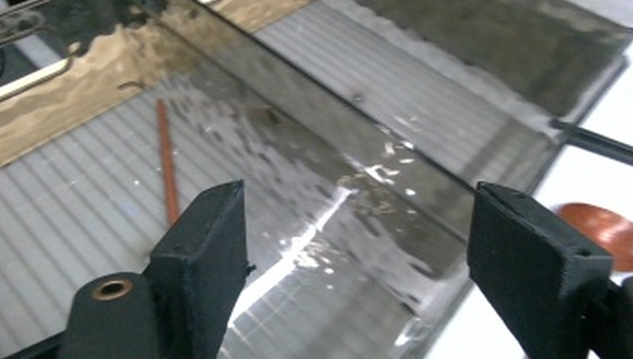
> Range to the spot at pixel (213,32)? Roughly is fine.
9 in.
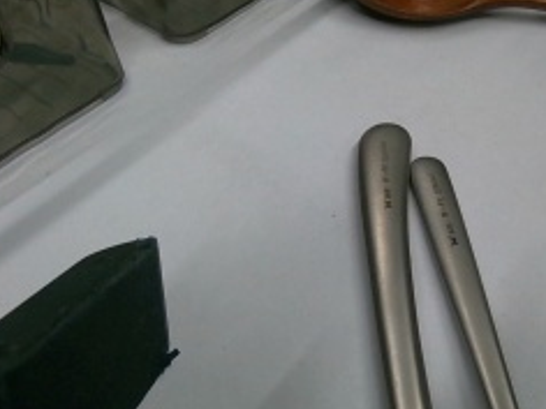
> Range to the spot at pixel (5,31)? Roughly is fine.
6 in.
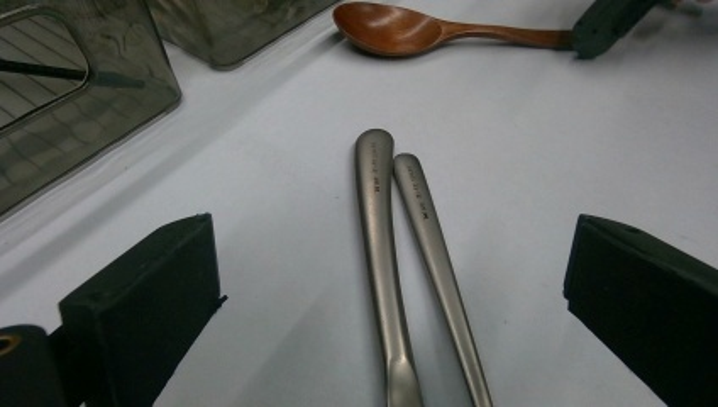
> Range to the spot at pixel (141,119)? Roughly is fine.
7 in.
